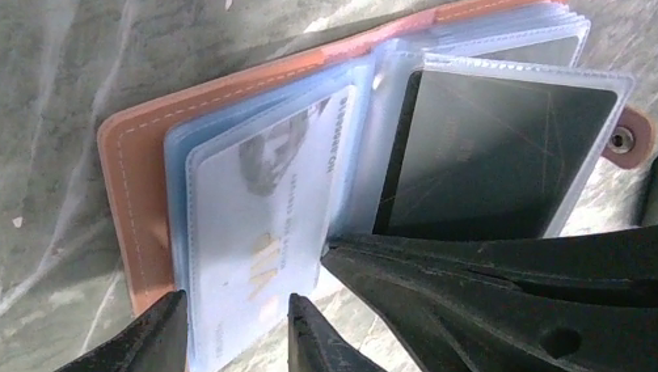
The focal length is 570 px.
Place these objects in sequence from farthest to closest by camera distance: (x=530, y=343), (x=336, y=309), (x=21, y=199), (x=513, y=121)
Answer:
(x=336, y=309) → (x=513, y=121) → (x=530, y=343) → (x=21, y=199)

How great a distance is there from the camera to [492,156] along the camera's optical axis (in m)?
0.172

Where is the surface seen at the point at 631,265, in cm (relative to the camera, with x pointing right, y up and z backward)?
(7.2, -1.9, -14.4)

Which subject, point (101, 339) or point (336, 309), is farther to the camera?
point (336, 309)

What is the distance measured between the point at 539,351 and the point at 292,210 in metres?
0.073

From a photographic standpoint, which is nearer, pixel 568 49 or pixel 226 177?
pixel 226 177

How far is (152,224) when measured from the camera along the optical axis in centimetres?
13.7

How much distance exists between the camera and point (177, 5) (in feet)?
0.383

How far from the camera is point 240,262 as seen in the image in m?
0.157

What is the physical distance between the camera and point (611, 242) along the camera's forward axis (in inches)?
5.97

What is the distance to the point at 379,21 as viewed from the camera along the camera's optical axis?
0.515ft

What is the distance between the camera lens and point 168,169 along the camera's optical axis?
127mm

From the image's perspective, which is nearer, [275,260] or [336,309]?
[275,260]

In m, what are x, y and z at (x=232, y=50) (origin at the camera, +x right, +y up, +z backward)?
(-0.022, 0.031, -0.131)

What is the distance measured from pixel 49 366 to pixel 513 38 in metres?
0.160

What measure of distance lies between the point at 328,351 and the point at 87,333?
0.283 ft

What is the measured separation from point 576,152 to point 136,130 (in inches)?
4.76

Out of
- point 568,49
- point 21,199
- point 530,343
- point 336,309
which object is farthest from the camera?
point 336,309

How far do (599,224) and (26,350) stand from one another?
363mm

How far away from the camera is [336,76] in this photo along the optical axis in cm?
14.8

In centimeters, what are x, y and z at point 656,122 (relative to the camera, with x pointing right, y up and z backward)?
(18.1, 3.4, -34.3)

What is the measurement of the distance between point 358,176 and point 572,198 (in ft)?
0.211

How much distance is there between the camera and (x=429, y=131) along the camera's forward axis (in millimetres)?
168
